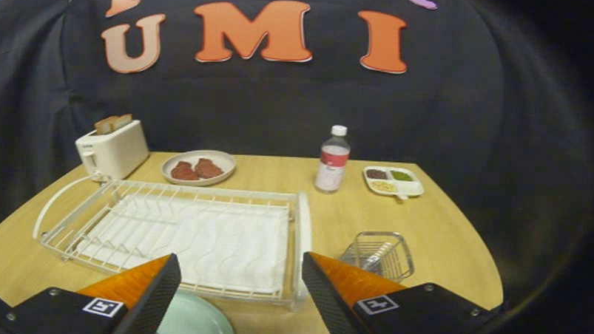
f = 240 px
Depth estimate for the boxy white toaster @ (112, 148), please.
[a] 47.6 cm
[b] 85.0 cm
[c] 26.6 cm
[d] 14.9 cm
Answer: a
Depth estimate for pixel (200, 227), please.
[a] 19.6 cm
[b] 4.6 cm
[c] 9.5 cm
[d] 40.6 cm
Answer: d
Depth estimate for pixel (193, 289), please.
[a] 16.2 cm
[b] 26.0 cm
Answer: b
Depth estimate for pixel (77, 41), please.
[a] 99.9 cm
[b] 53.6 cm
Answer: b
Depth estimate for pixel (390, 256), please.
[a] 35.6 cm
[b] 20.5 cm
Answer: a
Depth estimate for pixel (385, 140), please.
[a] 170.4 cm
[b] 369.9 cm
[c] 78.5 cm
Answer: c
